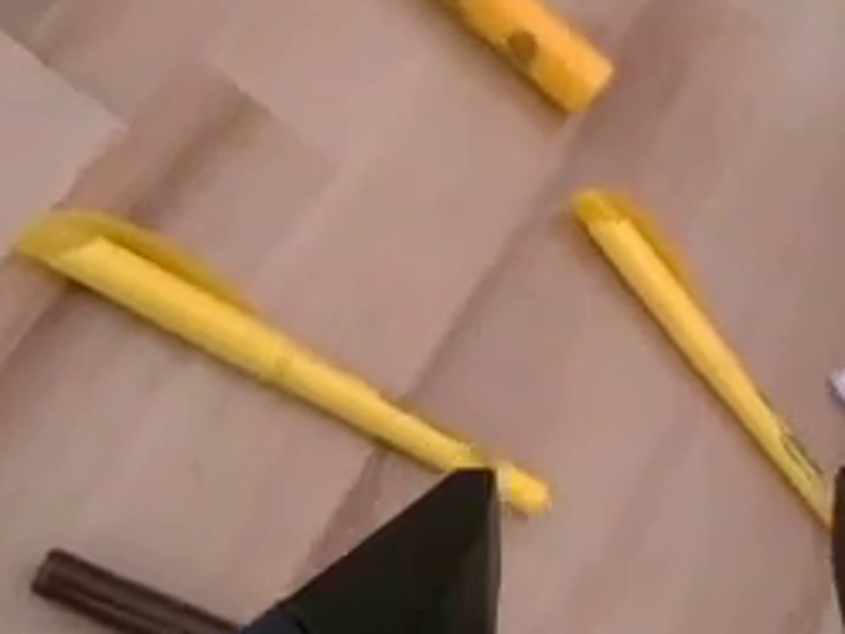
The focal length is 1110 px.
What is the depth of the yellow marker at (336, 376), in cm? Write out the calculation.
Physical span ≈ 13.4 cm
Endpoints: (43, 219), (547, 490)
Span in pixels = sqrt((547 - 43)^2 + (490 - 219)^2) = 572 px
Distance = focal length * physical span / span in pixels = 1110 * 13.4 / 572 = 26.0 cm
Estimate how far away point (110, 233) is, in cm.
24.4
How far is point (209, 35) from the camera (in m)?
0.28
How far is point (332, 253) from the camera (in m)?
0.28
